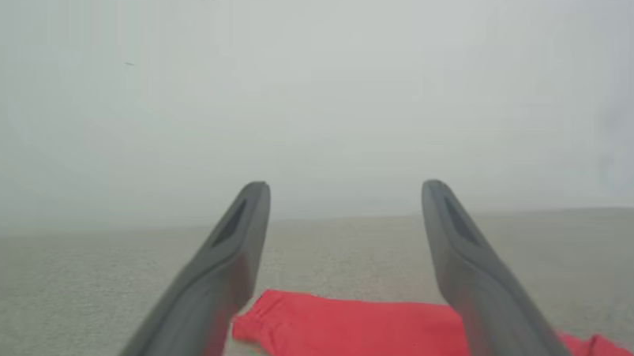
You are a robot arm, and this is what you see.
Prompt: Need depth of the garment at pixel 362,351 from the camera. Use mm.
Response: 281 mm.

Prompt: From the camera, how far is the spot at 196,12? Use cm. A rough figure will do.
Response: 51 cm.

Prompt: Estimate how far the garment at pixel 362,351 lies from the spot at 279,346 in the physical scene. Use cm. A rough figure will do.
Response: 6 cm.

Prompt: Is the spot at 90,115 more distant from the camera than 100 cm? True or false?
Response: False.

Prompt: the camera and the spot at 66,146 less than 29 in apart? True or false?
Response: True.

